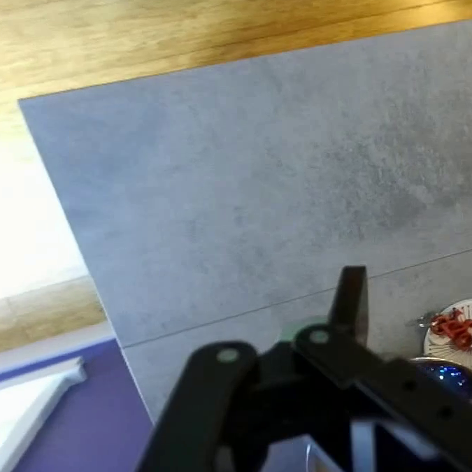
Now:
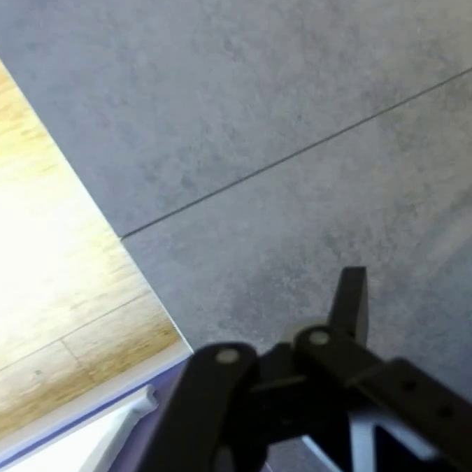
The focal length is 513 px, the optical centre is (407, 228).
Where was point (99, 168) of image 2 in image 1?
[119, 314]
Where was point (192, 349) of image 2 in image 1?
[147, 406]
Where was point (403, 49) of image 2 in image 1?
[292, 277]
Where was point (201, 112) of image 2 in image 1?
[179, 294]
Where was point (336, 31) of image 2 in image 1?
[258, 265]
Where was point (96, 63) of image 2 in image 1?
[130, 266]
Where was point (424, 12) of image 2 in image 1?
[307, 261]
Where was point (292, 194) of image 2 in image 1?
[218, 337]
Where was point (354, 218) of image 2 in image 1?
hidden
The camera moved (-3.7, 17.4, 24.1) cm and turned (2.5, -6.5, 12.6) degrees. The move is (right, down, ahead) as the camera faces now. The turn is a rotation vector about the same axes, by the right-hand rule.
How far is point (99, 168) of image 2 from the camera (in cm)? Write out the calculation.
Match in image 1: (119, 314)
Lens distortion: small
With the camera's turn undone = (119, 314) rotated by (-2.5, 6.5, -12.6) degrees = (215, 384)
Parallax in y = 384 - 168 = 216 px
Pixels from centre = 384 - 228 = 156 px
Depth = (focal length · move down - pixels from centre · move ahead) / parallax = (513 · 17.4 - 156 · 24.1) / 216 = (8926.2 - 3759.6) / 216 = 5166.6 / 216 = 23.9 cm
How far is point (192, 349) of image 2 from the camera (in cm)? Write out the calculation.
Match in image 1: (147, 406)
Lens distortion: small
With the camera's turn undone = (147, 406) rotated by (-2.5, 6.5, -12.6) degrees = (257, 468)
Parallax in y = 468 - 349 = 119 px
Pixels from centre = 468 - 228 = 240 px
Depth = (focal length · move down - pixels from centre · move ahead) / parallax = (513 · 17.4 - 240 · 24.1) / 119 = (8926.2 - 5784) / 119 = 3142.2 / 119 = 26.4 cm
